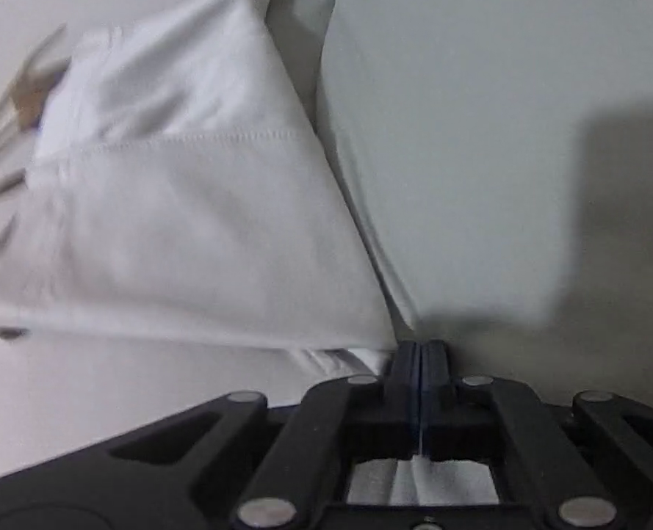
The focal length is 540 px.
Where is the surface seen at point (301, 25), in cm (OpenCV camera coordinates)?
(-1.5, -11.6, 24.9)

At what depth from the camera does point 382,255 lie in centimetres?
16.8

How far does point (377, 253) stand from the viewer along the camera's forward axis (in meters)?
0.170

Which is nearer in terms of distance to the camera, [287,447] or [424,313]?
[287,447]

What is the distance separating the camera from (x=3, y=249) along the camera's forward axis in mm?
197

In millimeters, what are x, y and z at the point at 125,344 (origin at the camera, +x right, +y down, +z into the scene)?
(-68, 27, 173)

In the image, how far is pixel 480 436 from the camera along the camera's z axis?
8.7 cm

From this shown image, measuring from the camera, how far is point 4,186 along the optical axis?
21.6cm

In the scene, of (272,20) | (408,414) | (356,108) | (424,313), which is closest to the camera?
(408,414)

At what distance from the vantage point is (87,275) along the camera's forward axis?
0.589 ft

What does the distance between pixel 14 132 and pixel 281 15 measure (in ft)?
0.490

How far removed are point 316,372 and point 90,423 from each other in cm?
7.9

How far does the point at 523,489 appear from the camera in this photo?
0.216 feet

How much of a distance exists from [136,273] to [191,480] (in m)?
0.124

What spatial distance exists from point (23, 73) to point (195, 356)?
0.707ft

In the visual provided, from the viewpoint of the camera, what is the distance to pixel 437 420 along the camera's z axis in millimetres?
87

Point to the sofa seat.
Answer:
[601,29]

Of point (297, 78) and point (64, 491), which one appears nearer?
point (64, 491)
